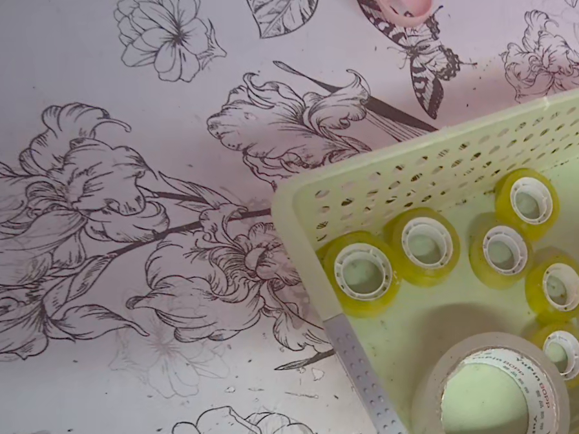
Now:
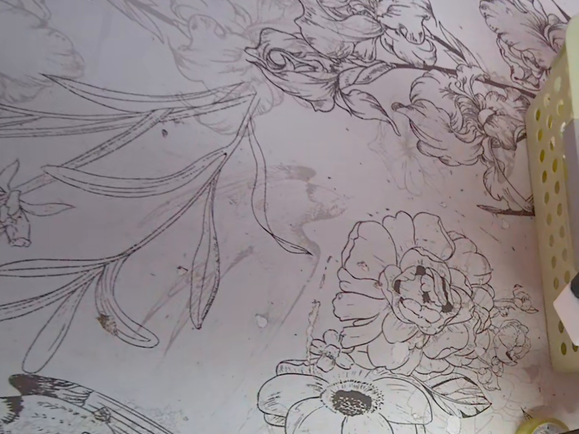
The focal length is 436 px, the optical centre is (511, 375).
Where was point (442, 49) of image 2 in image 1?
[173, 204]
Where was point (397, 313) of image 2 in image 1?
out of view
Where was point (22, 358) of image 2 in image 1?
out of view
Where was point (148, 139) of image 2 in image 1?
out of view
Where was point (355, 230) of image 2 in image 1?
out of view
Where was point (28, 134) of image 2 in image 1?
out of view
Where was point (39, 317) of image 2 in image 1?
out of view
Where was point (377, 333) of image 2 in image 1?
out of view
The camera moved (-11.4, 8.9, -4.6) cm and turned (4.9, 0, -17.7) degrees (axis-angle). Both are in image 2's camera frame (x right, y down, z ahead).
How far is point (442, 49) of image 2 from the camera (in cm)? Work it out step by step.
In image 1: (173, 204)
Lens distortion: small, but non-square pixels can throw off triangulation
Depth ≈ 30.9 cm
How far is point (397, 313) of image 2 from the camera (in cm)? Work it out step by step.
In image 1: out of view, so can't triangulate
Depth ≈ 27.8 cm
